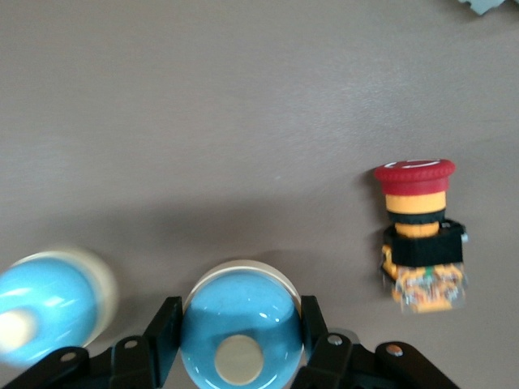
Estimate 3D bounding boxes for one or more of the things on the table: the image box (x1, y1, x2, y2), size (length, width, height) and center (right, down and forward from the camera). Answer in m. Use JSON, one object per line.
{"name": "red emergency stop button", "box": [375, 159, 456, 196], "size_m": [0.034, 0.017, 0.036], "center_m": [0.077, -0.009, 0.164]}

